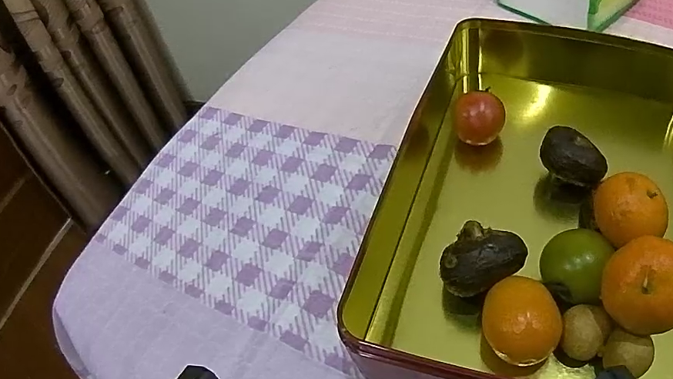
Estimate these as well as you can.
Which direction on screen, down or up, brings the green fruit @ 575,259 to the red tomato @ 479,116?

Up

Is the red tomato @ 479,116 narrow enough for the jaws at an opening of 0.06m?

Yes

